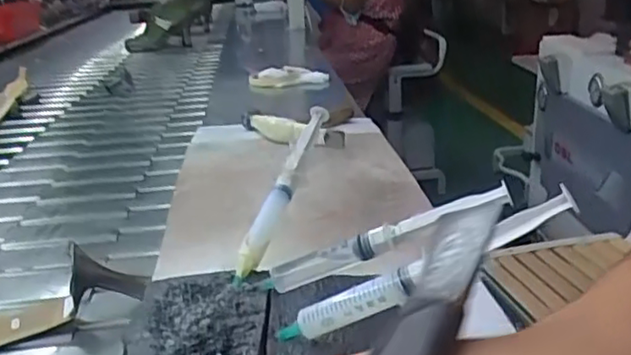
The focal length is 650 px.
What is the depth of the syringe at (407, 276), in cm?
33.1
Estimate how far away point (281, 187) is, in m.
0.463
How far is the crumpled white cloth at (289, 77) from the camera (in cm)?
122.8
